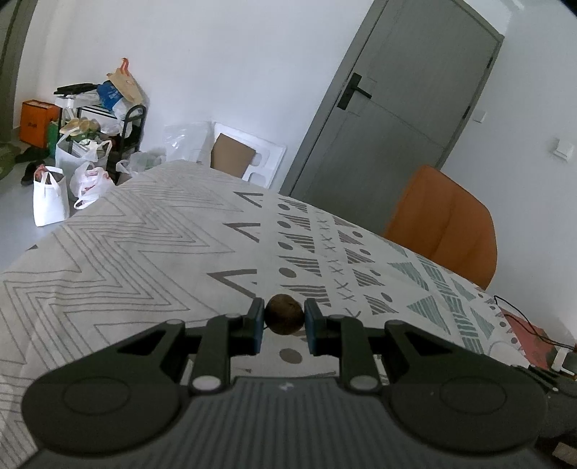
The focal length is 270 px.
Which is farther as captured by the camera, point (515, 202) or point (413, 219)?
point (515, 202)

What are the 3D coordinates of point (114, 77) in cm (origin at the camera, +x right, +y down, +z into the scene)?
(-106.0, -100.8, 116.2)

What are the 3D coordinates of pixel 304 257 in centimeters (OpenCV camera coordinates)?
(2.0, 1.9, 30.6)

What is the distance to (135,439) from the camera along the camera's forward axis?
0.036 metres

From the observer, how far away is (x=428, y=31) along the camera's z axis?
3.555 ft

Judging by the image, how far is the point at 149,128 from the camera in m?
1.481

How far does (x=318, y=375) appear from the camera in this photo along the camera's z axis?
0.186 metres

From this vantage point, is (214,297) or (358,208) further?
(358,208)

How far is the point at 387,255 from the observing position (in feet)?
1.338

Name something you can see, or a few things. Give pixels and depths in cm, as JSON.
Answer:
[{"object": "small round brown fruit", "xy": [285, 313], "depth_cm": 13.2}, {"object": "cart", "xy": [127, 127], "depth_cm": 130.5}, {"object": "patterned tablecloth", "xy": [144, 259], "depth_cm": 20.4}]

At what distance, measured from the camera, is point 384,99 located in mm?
1363

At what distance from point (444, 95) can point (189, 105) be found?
1608 mm

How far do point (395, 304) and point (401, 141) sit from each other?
4.932 ft

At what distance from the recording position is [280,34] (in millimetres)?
1187

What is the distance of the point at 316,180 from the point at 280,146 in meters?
0.317

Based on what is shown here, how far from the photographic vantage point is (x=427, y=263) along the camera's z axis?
1.514 feet

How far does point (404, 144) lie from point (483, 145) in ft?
1.706

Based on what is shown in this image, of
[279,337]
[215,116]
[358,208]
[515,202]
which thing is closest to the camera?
[279,337]
